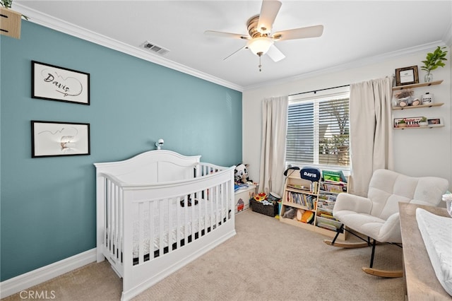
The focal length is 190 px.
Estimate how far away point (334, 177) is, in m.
2.857
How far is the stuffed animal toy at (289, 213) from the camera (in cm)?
312.1
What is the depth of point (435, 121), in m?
2.184
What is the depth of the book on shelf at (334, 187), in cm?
277.1
